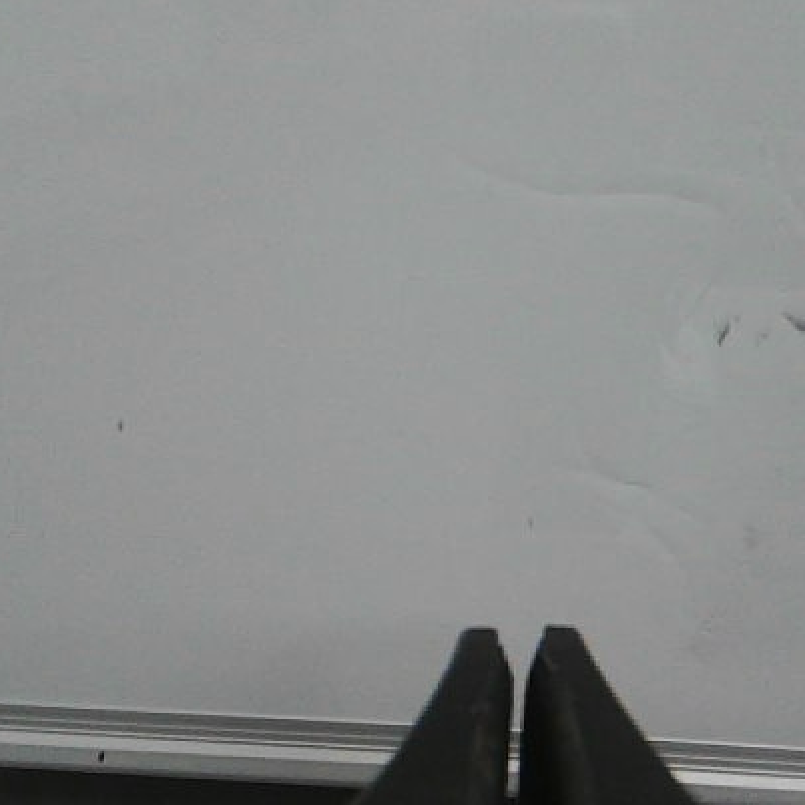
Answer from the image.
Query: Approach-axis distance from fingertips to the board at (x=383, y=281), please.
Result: About 13.0 centimeters
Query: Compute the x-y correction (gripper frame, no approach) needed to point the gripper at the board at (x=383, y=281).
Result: 3.0 centimeters to the left; 2.1 centimeters up
